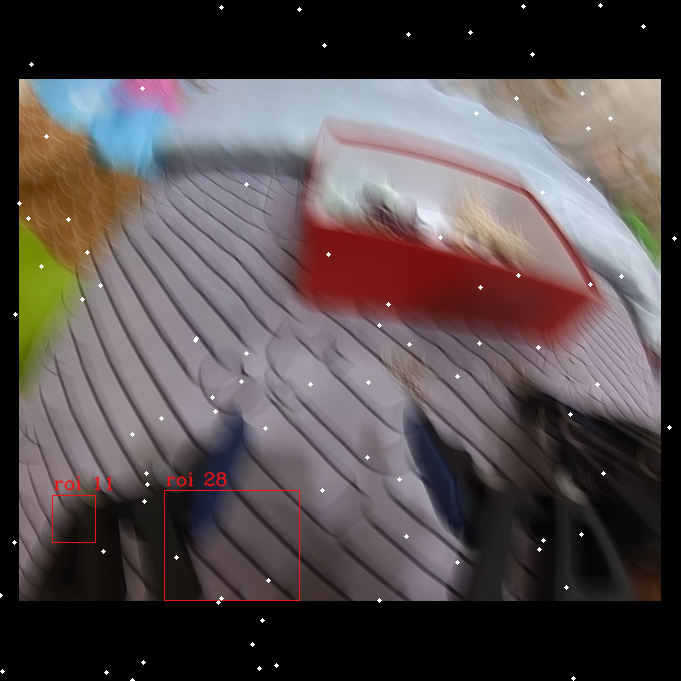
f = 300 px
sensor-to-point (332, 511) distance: 129 mm
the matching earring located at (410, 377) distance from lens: 176 mm
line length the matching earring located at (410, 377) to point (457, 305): 58 mm
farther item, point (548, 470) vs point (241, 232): Point (241, 232)
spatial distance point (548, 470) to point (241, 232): 292 mm
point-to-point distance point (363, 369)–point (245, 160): 287 mm
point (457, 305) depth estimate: 187 mm
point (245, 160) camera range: 295 mm
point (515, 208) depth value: 283 mm
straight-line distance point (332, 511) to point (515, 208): 352 mm
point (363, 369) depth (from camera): 175 mm
